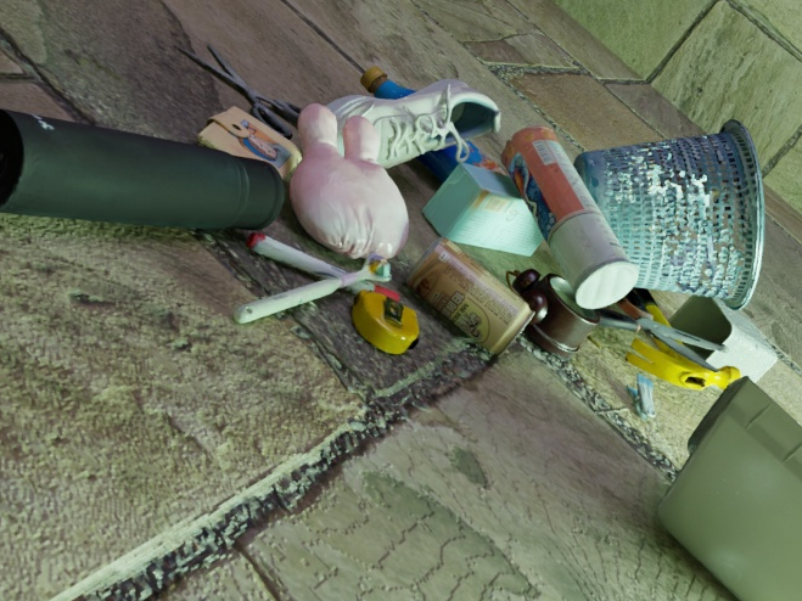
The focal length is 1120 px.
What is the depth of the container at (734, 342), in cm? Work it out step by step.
Opposite edges: (687, 299), (762, 375)
Real span parallel to the image plane: about 13.6 cm
Apparent span = sqrt((762 - 687)^2 + (375 - 299)^2) = 107 px
Distance from the camera = focal length * real span / apparent span = 1120 * 13.6 / 107 = 142.4 cm
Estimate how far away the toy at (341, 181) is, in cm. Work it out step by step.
Opposite edges: (353, 115), (353, 258)
Real span parallel to the image plane: about 13.4 cm
Apparent span = 258 - 115 = 143 px
Distance from the camera = focal length * real span / apparent span = 1120 * 13.4 / 143 = 105.0 cm
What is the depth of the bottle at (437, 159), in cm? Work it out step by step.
Opposite edges: (372, 66), (490, 169)
Real span parallel to the image plane: about 18.7 cm
Apparent span = sqrt((490 - 372)^2 + (169 - 66)^2) = 157 px
Distance from the camera = focal length * real span / apparent span = 1120 * 18.7 / 157 = 133.4 cm
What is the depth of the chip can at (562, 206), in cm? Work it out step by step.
Opposite edges: (525, 127), (616, 302)
Real span parallel to the image plane: about 21.3 cm
Apparent span = sqrt((616 - 525)^2 + (302 - 127)^2) = 197 px
Distance from the camera = focal length * real span / apparent span = 1120 * 21.3 / 197 = 121.1 cm
